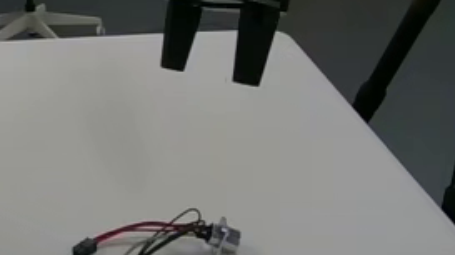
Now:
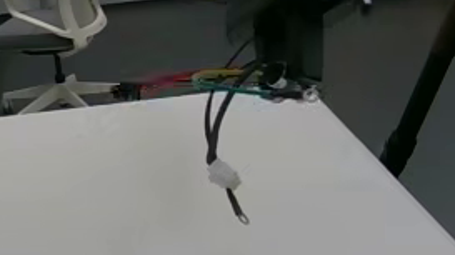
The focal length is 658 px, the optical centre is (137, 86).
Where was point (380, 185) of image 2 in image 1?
[356, 134]
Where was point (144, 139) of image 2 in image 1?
[126, 74]
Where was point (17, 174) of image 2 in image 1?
out of view
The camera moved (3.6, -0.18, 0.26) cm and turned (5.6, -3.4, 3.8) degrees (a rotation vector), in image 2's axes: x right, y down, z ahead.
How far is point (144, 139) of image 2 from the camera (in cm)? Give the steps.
Match in image 1: (126, 74)
Lens distortion: small
With the camera's turn undone = (126, 74) rotated by (-5.6, 3.4, -3.8) degrees = (166, 138)
Shift in x = 166 - 144 = 22 px
Pixels from centre = 166 - 137 = 29 px
Depth = (focal length * move right - pixels from centre * move ahead) / shift = (658 * 3.6 - 29 * 0.26) / 22 = (2368.8 - 7.54) / 22 = 2361.26 / 22 = 107.3 cm
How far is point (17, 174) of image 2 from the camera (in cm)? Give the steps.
Match in image 1: out of view, so can't triangulate
Estimated depth ~ 98.3 cm
